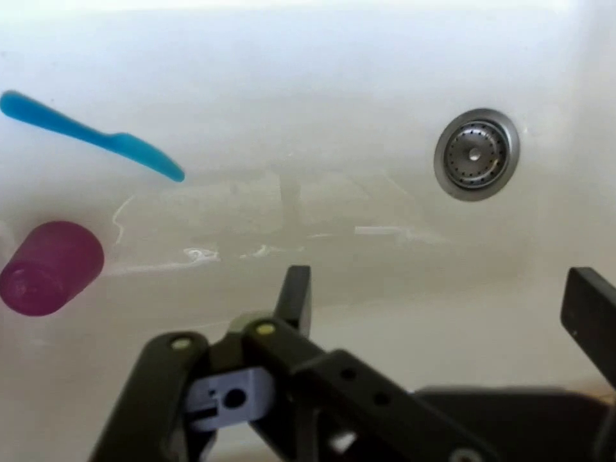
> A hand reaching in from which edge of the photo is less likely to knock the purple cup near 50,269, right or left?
right
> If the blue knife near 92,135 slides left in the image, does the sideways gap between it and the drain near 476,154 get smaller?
no
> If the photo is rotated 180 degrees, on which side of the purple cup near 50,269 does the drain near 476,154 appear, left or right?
left
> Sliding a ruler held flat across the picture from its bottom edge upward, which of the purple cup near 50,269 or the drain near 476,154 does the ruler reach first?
the purple cup
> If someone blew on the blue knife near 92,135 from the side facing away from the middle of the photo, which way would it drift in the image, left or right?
right
